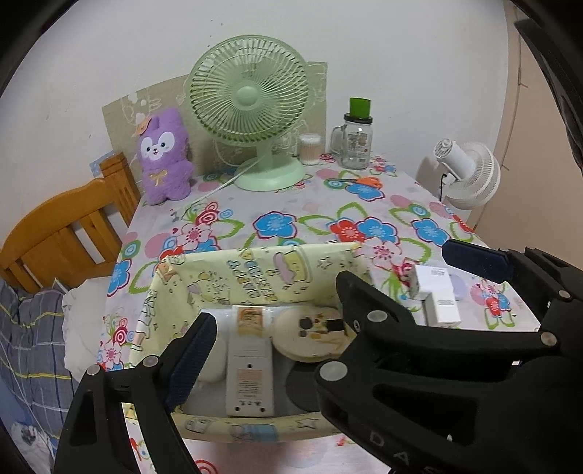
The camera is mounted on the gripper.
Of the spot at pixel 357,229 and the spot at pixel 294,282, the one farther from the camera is the spot at pixel 357,229.
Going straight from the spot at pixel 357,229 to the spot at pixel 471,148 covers 71 cm.
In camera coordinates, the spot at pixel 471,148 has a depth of 58 cm.
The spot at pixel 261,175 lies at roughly 47 cm from the camera.
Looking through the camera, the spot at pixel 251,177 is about 47 cm away.
